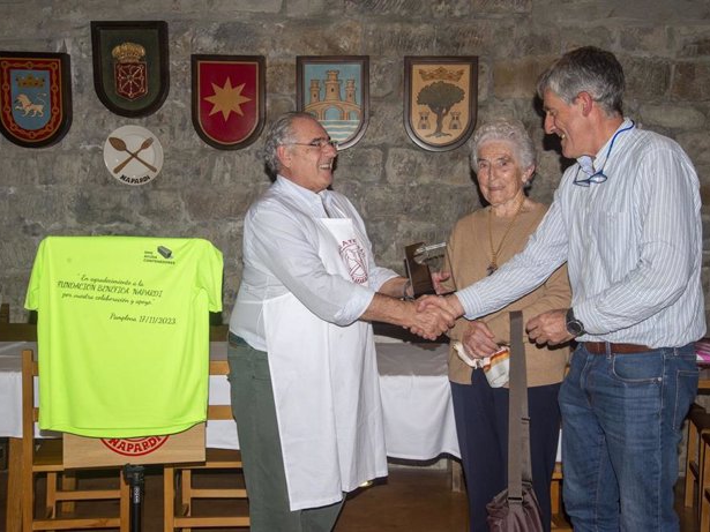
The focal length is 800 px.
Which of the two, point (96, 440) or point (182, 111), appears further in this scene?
point (182, 111)

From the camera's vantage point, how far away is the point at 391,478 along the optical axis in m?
4.24

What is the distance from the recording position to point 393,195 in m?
4.29

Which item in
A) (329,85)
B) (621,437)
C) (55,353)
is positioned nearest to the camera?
(621,437)

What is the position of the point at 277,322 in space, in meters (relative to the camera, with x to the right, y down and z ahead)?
(-0.23, 0.17, 2.42)

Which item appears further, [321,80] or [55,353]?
[321,80]

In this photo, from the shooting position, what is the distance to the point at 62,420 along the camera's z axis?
2478mm

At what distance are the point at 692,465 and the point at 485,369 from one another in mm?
1829

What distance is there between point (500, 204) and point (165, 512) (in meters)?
1.70

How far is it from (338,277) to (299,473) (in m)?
0.61

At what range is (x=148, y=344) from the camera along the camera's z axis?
8.09 feet

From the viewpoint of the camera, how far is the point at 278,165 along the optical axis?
2622 millimetres

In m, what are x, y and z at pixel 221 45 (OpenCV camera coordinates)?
(-0.71, -1.17, 4.24)

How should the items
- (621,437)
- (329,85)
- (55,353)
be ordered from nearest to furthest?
(621,437)
(55,353)
(329,85)

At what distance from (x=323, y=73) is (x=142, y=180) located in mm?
1130

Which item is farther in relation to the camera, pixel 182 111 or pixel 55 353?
pixel 182 111

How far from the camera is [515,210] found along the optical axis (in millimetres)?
2609

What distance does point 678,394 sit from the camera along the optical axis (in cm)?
199

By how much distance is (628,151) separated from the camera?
79.5 inches

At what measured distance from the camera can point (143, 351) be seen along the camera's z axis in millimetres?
2465

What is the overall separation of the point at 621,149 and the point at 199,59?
9.01 ft

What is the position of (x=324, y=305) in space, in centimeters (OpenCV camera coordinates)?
(-9, 12, 238)

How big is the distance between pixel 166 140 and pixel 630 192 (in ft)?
9.57
